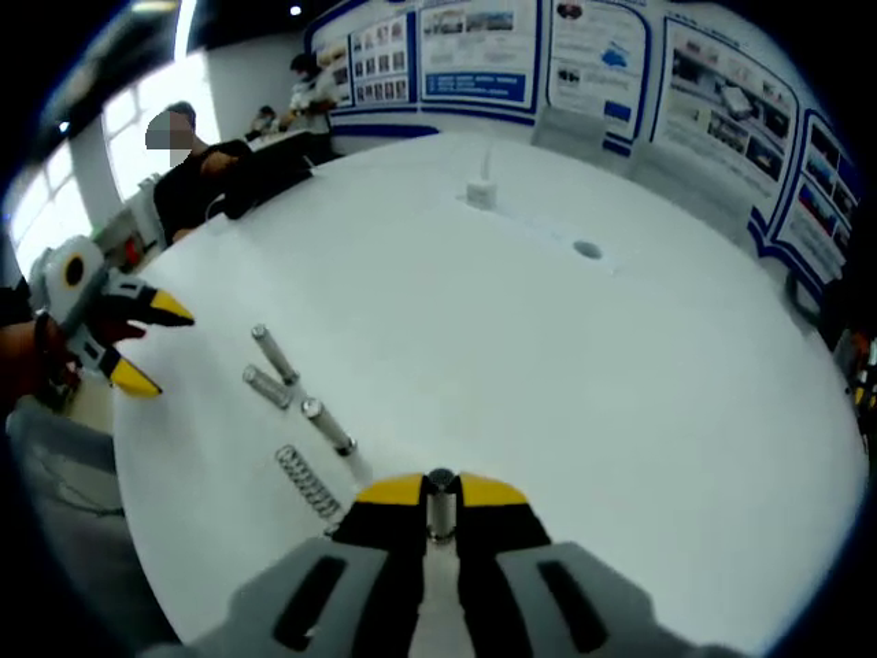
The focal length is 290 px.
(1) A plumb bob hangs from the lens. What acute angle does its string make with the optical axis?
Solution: ~42 deg.
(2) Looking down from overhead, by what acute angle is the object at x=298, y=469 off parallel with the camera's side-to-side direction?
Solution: ~42 deg.
